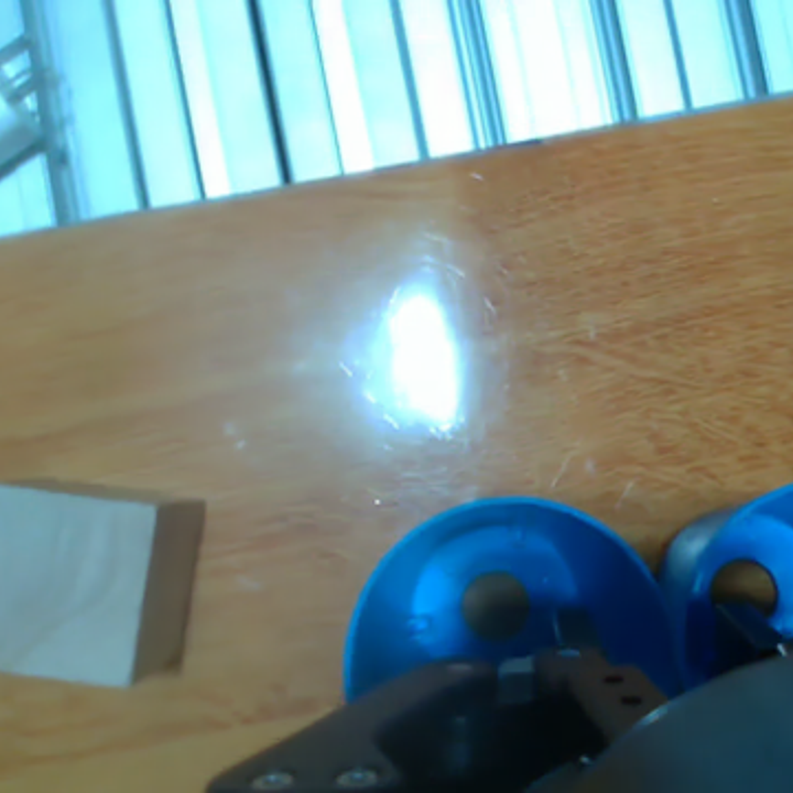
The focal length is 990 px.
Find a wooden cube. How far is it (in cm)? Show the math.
Pixel: (84, 551)
Edge pixels: (65, 678), (92, 488)
Size in the image = sqrt((92 - 65)^2 + (678 - 488)^2) = 192 px
Actual size: about 4.9 cm
Depth = focal length * actual size / size in the image = 990 * 4.9 / 192 = 25.3 cm
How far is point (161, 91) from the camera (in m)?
0.33
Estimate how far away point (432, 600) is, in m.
0.32
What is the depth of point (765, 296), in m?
0.33
